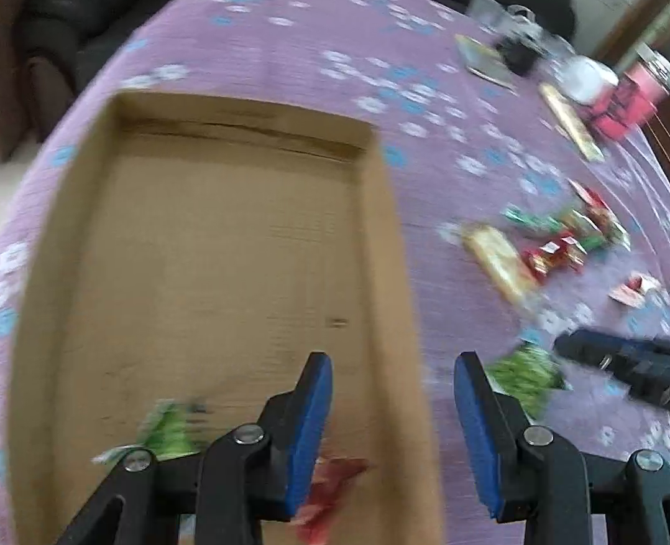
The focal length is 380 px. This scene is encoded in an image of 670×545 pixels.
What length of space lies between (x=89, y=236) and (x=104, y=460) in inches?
5.10

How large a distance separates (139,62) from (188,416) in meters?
0.300

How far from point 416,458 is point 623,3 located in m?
2.145

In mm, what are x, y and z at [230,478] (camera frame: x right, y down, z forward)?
(-22, 41, 67)

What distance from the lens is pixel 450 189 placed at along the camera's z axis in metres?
0.314

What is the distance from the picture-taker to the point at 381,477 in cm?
18.7

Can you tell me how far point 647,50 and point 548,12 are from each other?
451mm

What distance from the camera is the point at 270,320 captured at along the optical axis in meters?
0.214

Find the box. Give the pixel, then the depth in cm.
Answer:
(84,206), 20.3 cm

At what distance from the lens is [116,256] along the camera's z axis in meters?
0.202

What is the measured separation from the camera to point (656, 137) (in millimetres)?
918

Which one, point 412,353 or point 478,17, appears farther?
point 478,17

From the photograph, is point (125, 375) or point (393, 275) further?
point (393, 275)

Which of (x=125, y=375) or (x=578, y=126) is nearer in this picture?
(x=125, y=375)

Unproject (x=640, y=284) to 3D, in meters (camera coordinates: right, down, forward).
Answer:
(0.321, 0.014, 0.311)

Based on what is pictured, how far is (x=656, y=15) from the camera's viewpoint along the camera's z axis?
36.09 inches

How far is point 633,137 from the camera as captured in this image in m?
0.541

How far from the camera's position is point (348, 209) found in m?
0.269
